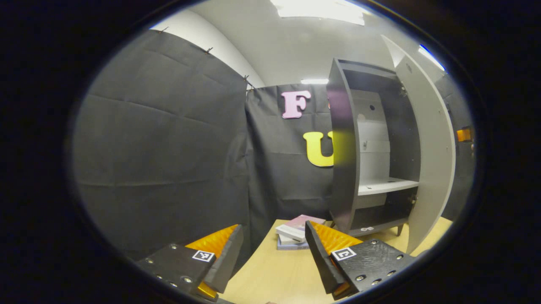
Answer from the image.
Input: Find the distance between the cabinet near (372,148) and the surface at (278,111).
[1] 1.83 meters
[2] 0.93 meters
Output: [2]
Input: what is distance of the cabinet near (372,148) to the camera
[1] 0.32 meters
[2] 0.63 meters
Output: [2]
Input: So which is further, the surface at (342,157) or the surface at (241,125)?
[1] the surface at (342,157)
[2] the surface at (241,125)
Output: [2]
Input: Depth to the surface at (265,58), please.
[1] 1.56 meters
[2] 2.23 meters
Output: [2]
